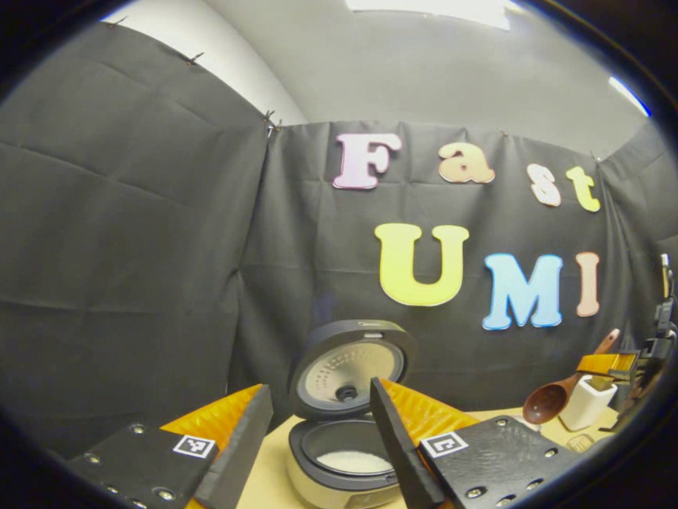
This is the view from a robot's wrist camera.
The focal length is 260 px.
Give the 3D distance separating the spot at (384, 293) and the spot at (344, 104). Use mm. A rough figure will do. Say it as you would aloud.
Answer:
Two thousand six hundred twenty millimetres.
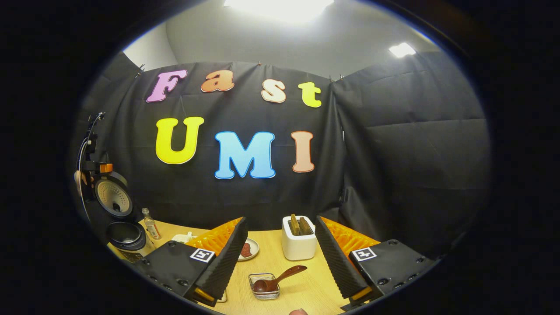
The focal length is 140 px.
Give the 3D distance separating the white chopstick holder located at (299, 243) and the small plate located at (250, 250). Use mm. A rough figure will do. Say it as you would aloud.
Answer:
Two hundred forty-two millimetres.
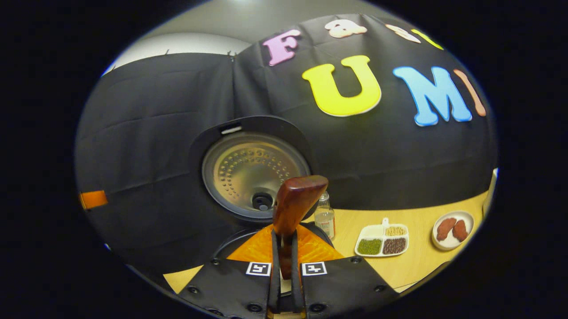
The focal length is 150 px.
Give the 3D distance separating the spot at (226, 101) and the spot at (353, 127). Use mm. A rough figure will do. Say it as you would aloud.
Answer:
Seven hundred seventy-five millimetres.
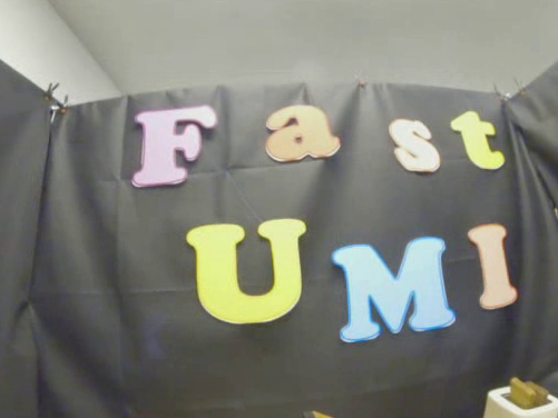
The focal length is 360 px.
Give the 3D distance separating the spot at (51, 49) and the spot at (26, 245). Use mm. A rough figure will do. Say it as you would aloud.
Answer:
One thousand nine hundred thirteen millimetres.
